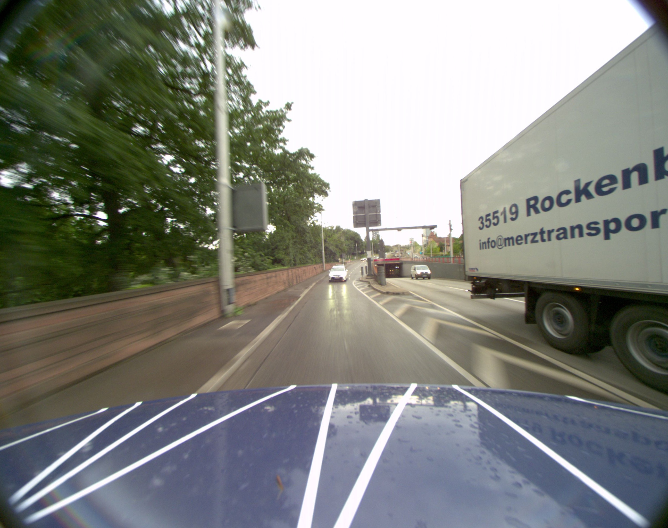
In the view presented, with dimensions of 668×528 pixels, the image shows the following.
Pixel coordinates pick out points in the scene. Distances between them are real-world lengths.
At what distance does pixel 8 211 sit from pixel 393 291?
13.9m

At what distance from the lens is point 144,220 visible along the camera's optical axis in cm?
1173

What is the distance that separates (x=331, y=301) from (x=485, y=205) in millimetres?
7346

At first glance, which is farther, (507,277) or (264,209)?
(264,209)

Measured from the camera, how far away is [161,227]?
12727mm

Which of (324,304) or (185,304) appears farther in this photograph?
(324,304)

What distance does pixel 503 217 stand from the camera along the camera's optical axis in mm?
5092

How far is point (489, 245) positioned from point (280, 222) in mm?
25204

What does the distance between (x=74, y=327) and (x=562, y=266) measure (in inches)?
281

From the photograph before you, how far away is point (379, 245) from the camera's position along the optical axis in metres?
20.0

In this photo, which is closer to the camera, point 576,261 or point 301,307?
point 576,261

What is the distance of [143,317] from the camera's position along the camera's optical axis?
425cm

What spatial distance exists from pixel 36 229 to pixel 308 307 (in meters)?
8.29

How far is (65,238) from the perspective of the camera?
22951 millimetres

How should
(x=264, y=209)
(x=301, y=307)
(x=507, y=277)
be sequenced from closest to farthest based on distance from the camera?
(x=507, y=277) < (x=264, y=209) < (x=301, y=307)

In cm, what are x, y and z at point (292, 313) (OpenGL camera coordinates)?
(-155, -168, -841)

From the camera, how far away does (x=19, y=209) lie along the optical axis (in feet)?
21.4

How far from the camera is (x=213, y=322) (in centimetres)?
646

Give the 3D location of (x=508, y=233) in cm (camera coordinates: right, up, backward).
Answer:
(365, 70, -494)

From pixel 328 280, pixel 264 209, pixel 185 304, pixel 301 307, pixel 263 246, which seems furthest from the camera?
pixel 328 280

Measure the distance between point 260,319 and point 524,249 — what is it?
22.6 ft

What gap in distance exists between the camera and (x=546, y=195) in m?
3.90

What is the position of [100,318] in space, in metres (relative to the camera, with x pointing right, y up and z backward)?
(-3.48, -0.76, -3.48)
